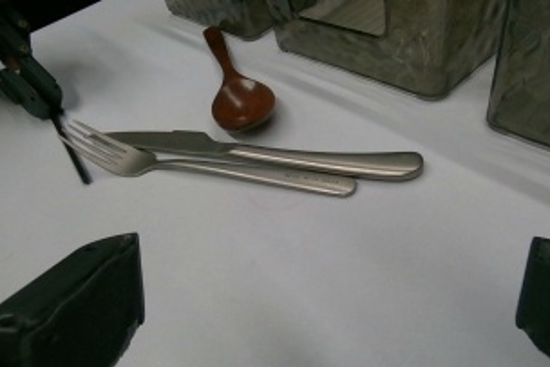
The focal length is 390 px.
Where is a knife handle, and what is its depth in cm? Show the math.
Pixel: (386, 167)
Endpoints: (253, 159), (421, 167)
Span in the image = √((421 − 253)² + (167 − 159)²) = 168 px
Real span ≈ 9.2 cm
Distance = focal length × real span / span in the image = 390 × 9.2 / 168 = 21.4 cm
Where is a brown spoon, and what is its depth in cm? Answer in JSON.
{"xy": [245, 100], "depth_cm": 24.2}
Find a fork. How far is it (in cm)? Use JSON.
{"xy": [125, 159], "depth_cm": 25.5}
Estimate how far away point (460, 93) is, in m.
0.231
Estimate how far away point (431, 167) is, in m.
0.200
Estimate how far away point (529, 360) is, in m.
0.134
